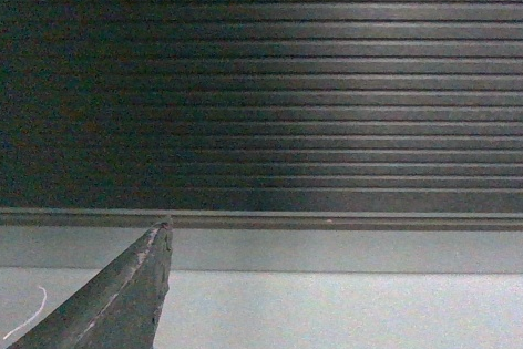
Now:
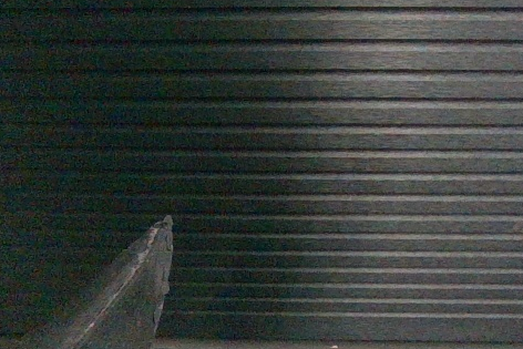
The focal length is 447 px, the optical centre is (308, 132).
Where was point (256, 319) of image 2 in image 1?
[272, 199]
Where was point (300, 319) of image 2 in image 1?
[304, 198]
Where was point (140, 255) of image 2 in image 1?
on the gripper
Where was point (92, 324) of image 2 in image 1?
on the gripper
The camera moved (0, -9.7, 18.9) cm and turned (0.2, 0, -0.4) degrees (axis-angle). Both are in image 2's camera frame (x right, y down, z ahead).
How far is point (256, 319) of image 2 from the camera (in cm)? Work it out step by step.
Same point in image 1: (272, 199)
Lens distortion: small
Without the rotation = (272, 199) rotated by (-0.2, 0, 0.4) degrees = (272, 200)
Disparity in y = 200 - 319 = -119 px
Pixels from centre = 200 - 132 = 68 px
Depth = (focal length * move down - pixels from centre * move ahead) / disparity = (447 * (-9.7) - 68 * 18.9) / (-119) = (-4335.9 - 1285.2) / (-119) = -5621.1 / (-119) = 47.2 cm
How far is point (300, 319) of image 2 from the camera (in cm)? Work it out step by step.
Same point in image 1: (304, 198)
Lens distortion: small
Without the rotation = (304, 198) rotated by (-0.2, 0, 0.4) degrees = (304, 200)
Disparity in y = 200 - 319 = -119 px
Pixels from centre = 200 - 132 = 68 px
Depth = (focal length * move down - pixels from centre * move ahead) / disparity = (447 * (-9.7) - 68 * 18.9) / (-119) = (-4335.9 - 1285.2) / (-119) = -5621.1 / (-119) = 47.2 cm
